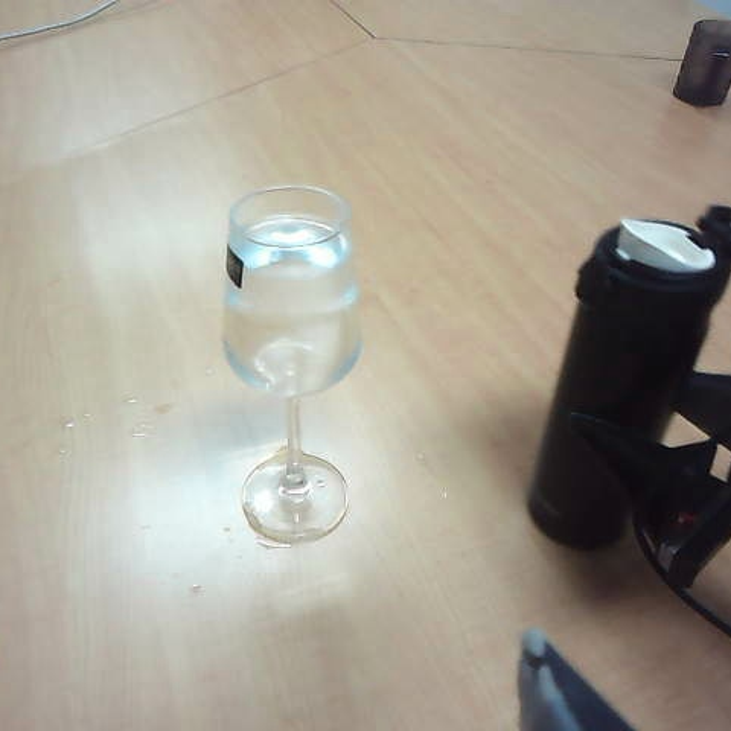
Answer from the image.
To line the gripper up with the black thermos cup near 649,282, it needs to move 16.2 cm to the right.
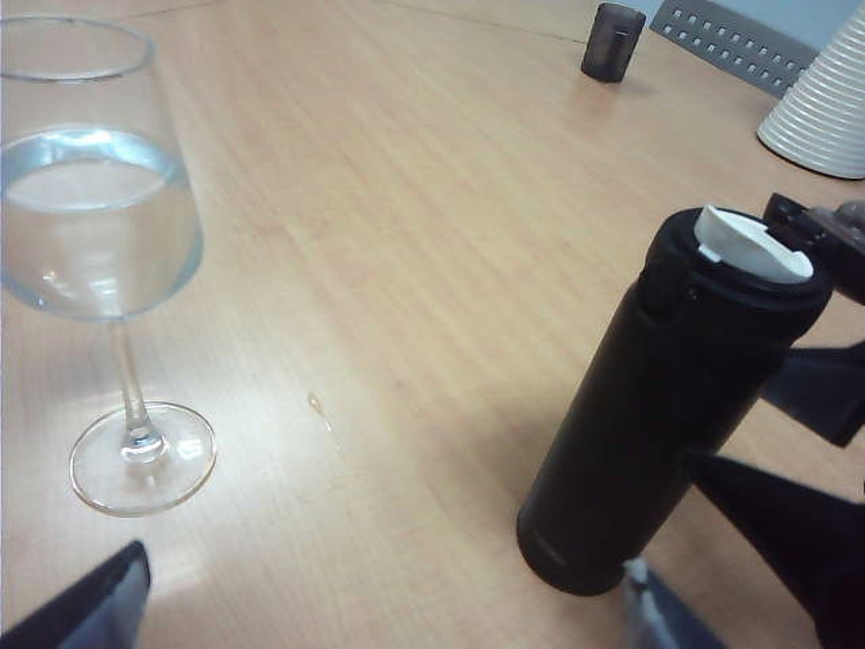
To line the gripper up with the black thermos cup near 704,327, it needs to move 9.9 cm to the right.
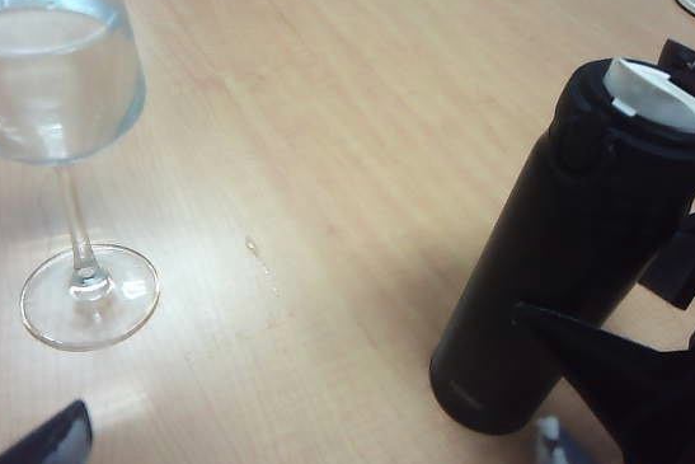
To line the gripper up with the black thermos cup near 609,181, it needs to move 9.7 cm to the right.
